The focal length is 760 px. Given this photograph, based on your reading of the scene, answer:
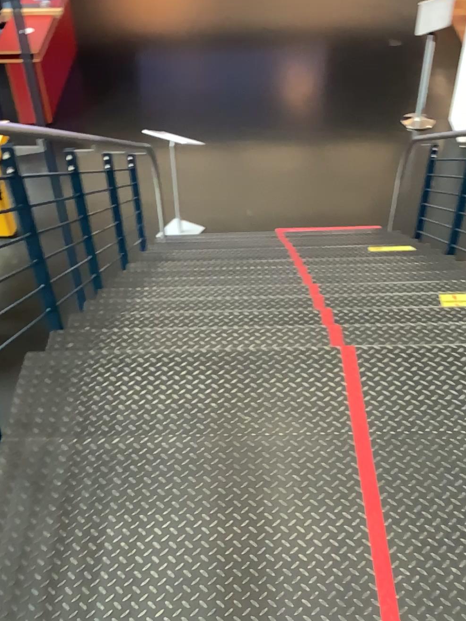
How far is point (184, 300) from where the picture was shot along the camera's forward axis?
3735 millimetres

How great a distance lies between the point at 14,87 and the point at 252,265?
1865 millimetres

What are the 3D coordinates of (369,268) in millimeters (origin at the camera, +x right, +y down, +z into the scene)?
(809, -248, 4487)

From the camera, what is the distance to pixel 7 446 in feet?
7.80

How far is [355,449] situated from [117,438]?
0.77 m

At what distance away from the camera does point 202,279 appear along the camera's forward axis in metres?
4.24

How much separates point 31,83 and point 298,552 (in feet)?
7.74

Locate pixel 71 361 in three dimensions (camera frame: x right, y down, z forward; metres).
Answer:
(-0.60, 0.19, 2.80)

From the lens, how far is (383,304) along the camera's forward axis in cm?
351

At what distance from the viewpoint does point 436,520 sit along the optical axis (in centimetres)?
214

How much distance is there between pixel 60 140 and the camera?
3026 mm

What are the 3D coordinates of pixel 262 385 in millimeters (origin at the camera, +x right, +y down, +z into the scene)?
(102, 257, 2573)

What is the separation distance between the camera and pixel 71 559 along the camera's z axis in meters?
2.07

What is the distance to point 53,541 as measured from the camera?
212 centimetres

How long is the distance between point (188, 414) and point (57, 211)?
1.18 metres

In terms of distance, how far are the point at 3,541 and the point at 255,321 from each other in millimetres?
1500

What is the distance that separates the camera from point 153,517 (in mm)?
2179

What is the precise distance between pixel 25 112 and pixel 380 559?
2.40 m
